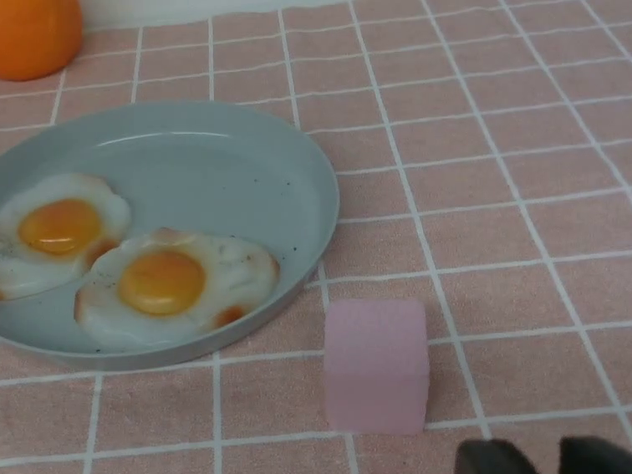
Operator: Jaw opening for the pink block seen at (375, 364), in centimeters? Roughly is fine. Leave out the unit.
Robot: 3
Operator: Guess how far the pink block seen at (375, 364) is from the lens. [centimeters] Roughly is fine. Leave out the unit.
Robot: 26
